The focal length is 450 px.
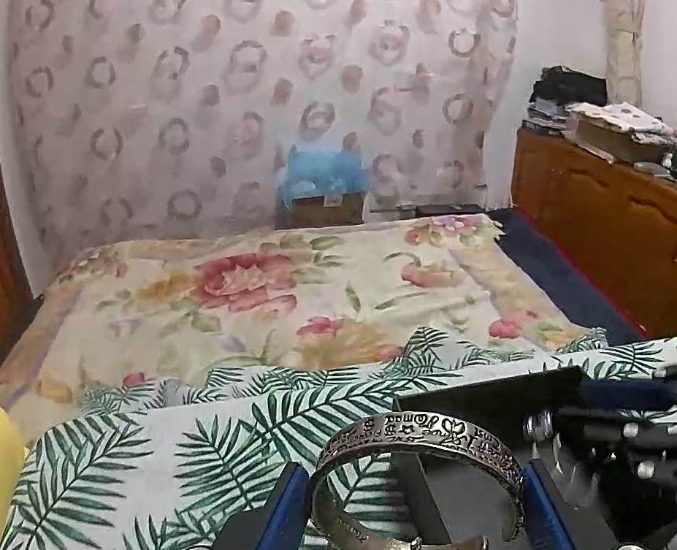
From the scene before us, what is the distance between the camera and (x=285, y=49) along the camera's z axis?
178.1 centimetres

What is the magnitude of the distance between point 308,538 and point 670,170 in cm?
181.5

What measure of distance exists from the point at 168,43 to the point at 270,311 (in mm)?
1405

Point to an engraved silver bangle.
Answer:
(416, 487)

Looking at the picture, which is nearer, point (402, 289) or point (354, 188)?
point (402, 289)

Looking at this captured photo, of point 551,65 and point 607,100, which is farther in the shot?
point 551,65

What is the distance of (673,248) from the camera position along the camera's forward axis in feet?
3.985

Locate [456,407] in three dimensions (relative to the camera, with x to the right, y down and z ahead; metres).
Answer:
(0.068, 0.077, 0.247)

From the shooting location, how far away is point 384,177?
2098 mm

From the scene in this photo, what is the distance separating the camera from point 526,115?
2.080m

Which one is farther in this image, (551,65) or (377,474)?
(551,65)

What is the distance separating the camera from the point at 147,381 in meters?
0.772

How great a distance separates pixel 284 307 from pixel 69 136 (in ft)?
4.917

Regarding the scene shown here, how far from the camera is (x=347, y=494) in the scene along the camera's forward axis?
0.808 feet

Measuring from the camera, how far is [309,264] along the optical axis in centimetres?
119.0

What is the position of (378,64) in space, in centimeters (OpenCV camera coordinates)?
(14.3, -95.9, 187.6)

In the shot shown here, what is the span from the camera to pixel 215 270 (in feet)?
3.851

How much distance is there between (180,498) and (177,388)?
0.464 metres

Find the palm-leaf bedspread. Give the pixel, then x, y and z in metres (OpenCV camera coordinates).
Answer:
(139, 481), at (-0.140, 0.129, 0.258)
